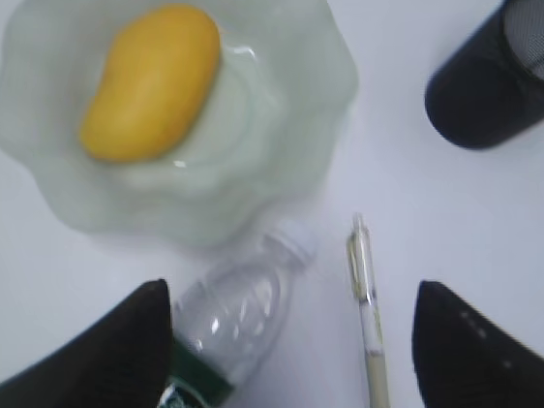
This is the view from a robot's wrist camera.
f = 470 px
gap fingertips the pen seen at (x=359, y=245)	8 inches
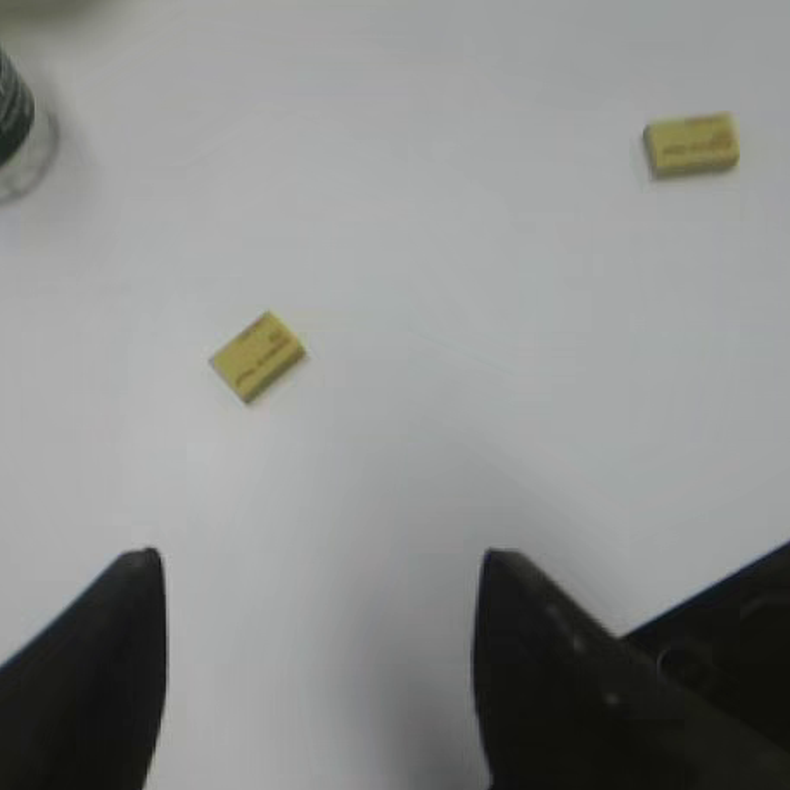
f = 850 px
gap fingertips the small yellow eraser seen at (x=265, y=350)	8 inches
